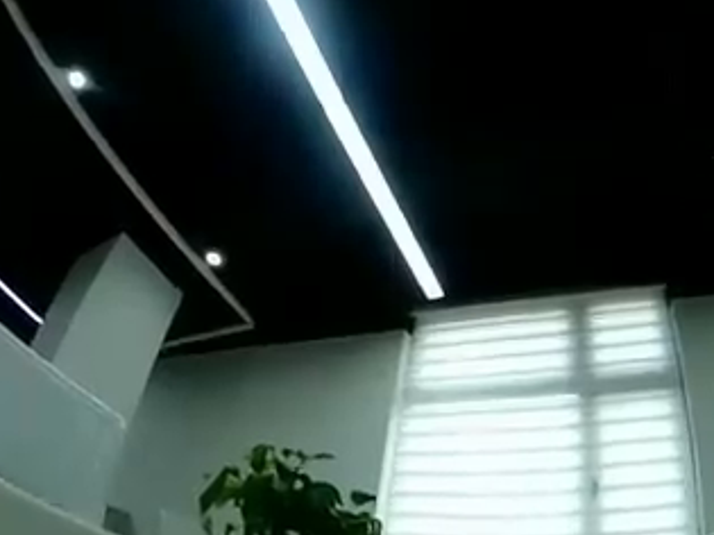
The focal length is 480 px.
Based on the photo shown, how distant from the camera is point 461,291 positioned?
10.870 feet

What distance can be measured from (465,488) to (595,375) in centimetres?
99.7

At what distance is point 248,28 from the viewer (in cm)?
230.6

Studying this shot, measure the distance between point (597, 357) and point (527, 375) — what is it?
44.3cm

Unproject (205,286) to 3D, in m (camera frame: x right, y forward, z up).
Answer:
(-1.271, 3.870, -0.127)

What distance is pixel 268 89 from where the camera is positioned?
254.1cm

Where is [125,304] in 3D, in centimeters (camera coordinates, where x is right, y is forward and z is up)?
(-165.8, 313.0, -20.3)

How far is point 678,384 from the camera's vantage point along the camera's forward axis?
2.152 metres

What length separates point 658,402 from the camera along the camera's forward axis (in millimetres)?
2159

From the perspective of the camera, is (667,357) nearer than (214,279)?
Yes

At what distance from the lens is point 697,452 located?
1831mm

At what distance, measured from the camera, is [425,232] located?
3.045m

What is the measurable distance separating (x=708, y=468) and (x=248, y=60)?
3217mm

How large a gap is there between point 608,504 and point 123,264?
11.124 ft

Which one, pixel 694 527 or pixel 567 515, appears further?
pixel 567 515

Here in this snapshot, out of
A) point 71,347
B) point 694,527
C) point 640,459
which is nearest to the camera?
point 694,527

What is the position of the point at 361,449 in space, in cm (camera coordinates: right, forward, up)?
(-0.3, 284.1, -111.5)

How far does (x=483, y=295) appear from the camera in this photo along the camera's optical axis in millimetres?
3251

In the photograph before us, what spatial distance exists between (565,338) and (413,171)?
1.380 m

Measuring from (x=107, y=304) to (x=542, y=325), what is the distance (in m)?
2.918

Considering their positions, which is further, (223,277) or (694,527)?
(223,277)

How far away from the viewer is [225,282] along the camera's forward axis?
3706mm

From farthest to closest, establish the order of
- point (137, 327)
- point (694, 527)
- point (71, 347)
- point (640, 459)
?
1. point (137, 327)
2. point (71, 347)
3. point (640, 459)
4. point (694, 527)
